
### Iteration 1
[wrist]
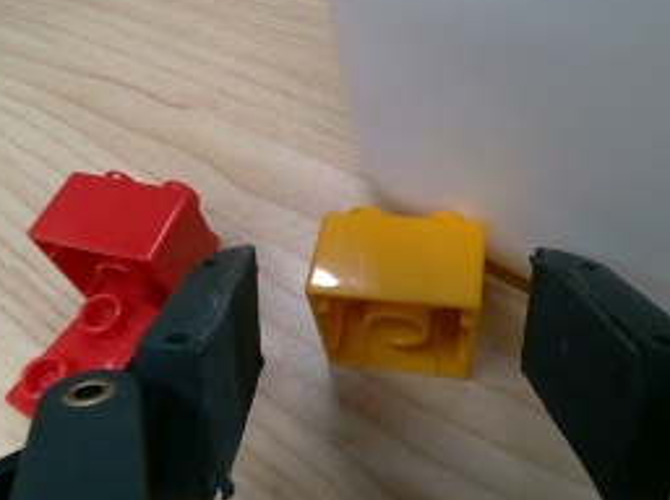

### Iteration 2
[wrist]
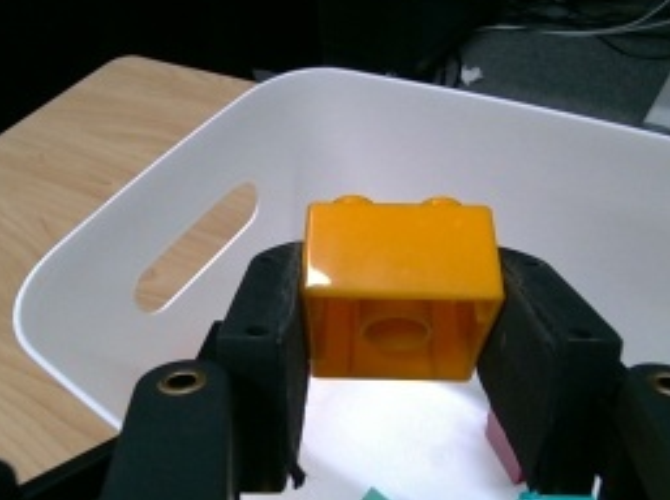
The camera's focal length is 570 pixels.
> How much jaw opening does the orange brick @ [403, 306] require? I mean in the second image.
3.2 cm
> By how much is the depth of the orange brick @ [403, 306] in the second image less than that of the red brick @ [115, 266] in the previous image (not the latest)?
3.2 cm
